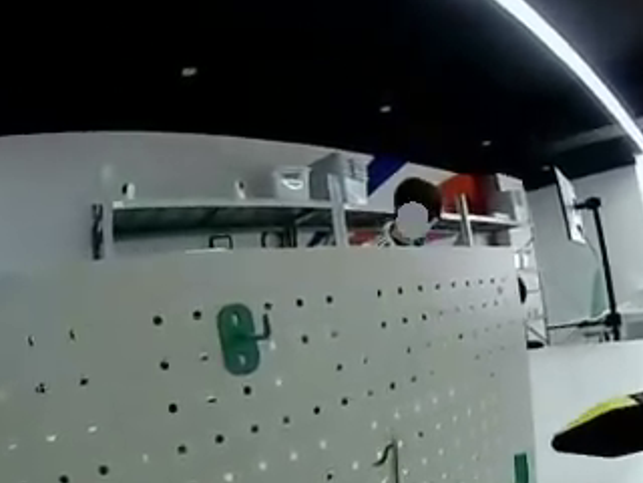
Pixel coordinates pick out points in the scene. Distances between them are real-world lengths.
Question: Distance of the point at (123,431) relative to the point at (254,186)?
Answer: 304.3cm.

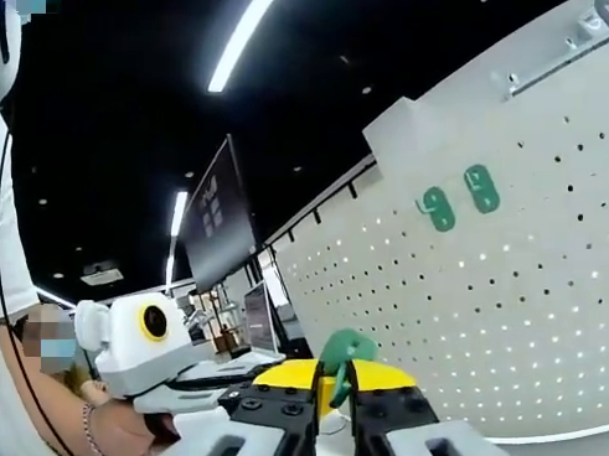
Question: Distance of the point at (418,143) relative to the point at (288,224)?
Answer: 343.0cm.

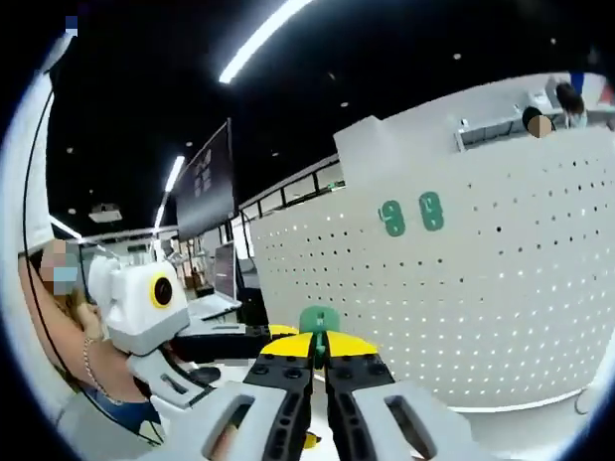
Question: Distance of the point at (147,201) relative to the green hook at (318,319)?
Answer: 510.1cm.

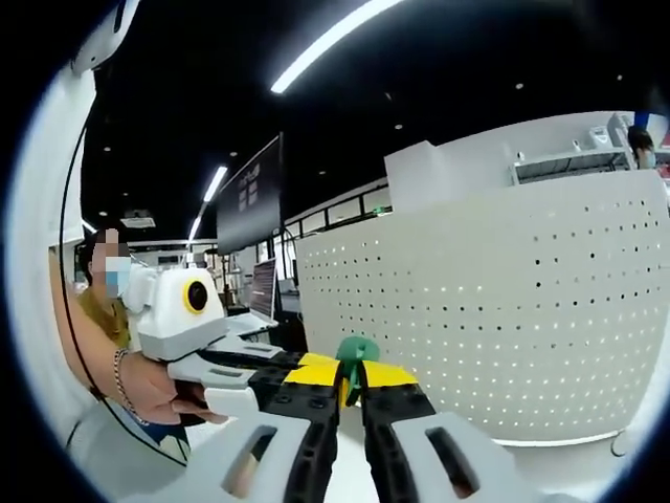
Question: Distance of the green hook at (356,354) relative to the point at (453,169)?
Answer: 295.8cm.

